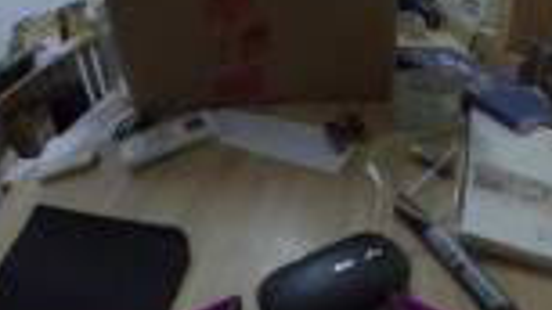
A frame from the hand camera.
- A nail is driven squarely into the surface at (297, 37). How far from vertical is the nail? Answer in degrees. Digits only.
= 89
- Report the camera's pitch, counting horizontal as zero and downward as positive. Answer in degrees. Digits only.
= 34
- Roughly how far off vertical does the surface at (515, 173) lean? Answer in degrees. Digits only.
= 89
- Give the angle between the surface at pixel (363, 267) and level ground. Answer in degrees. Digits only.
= 16
